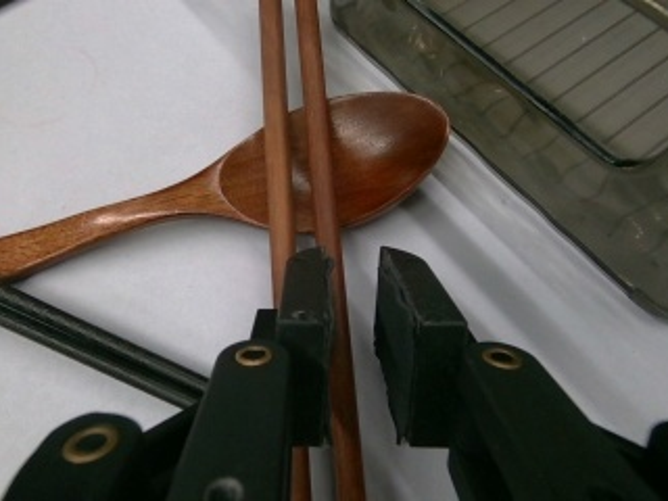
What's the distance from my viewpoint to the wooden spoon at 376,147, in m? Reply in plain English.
Judging by eye, the wooden spoon at 376,147 is 0.131 m from the camera.
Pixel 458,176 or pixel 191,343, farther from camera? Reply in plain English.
As for pixel 458,176 and pixel 191,343, the farther away is pixel 458,176.
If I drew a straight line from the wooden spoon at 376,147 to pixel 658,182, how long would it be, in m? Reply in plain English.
The Euclidean distance from the wooden spoon at 376,147 to pixel 658,182 measures 0.066 m.
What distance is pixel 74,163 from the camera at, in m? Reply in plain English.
Pixel 74,163 lies at roughly 0.145 m from the camera.
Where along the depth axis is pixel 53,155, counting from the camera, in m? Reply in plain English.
The distance between the lens and pixel 53,155 is 0.146 m.
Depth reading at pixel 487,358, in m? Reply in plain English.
Measured from the camera, pixel 487,358 is 0.069 m away.
